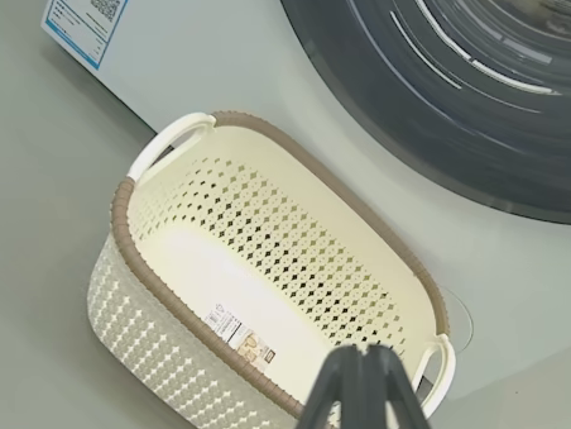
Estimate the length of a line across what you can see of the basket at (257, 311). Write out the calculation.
True size ≈ 24.7 cm
Opposite edges: (171, 405), (360, 201)
Apparent size = √((360 - 171)² + (405 - 201)²) = 278 px
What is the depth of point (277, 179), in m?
0.580
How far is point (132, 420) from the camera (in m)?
0.489
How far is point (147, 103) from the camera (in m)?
0.603
